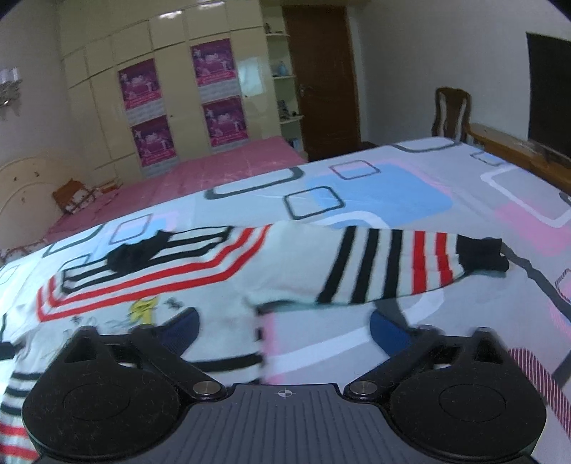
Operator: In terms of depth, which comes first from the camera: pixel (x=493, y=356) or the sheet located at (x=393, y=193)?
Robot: Pixel (x=493, y=356).
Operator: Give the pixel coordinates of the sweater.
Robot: (x=150, y=271)
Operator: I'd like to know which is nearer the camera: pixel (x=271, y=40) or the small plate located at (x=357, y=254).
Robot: Not found.
